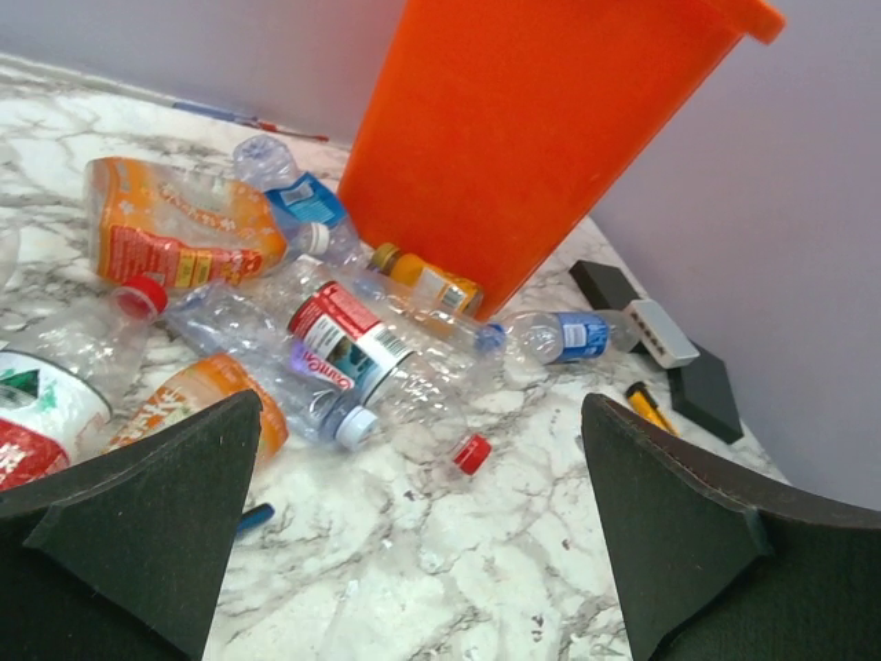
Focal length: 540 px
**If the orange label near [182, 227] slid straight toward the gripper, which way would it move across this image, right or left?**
Right

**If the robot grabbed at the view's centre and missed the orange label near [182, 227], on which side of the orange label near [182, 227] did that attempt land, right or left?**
Right

